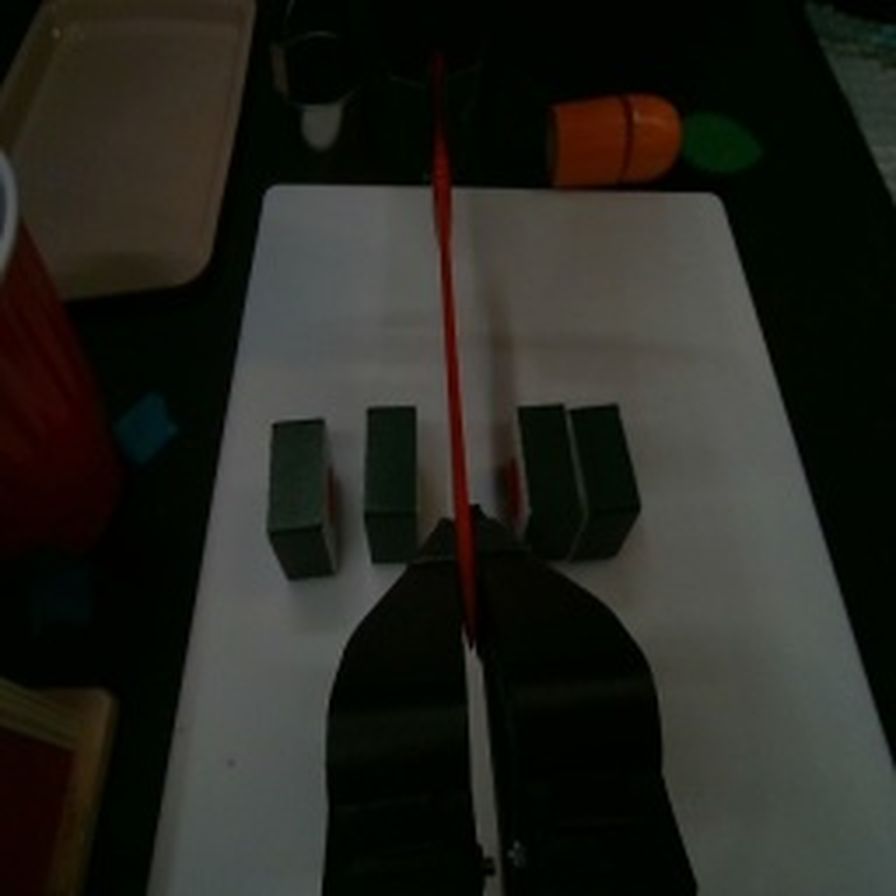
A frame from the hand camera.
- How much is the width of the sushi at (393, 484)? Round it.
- 2 cm.
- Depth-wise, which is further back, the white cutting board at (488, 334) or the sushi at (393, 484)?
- The white cutting board.
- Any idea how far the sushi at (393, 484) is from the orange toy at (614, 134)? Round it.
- 22 cm.
